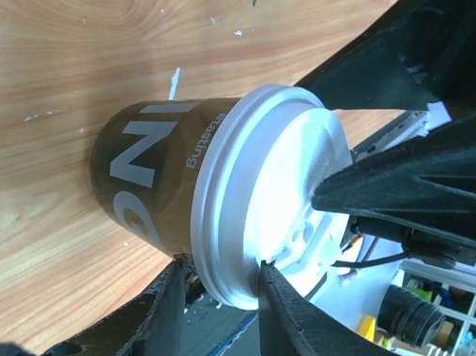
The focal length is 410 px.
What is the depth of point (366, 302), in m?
0.683
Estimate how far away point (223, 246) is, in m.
0.132
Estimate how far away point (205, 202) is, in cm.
13.0
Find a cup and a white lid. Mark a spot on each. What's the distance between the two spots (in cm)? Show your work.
Cup: pixel (212, 166), depth ~ 12.9 cm
White lid: pixel (280, 147), depth ~ 13.3 cm
Offset across the image ~ 2.3 cm
Depth offset = 13.3 - 12.9 = 0.4 cm
Straight-line distance = sqrt(offset across the image**2 + depth offset**2) = sqrt(2.3**2 + 0.4**2) = 2.3 cm
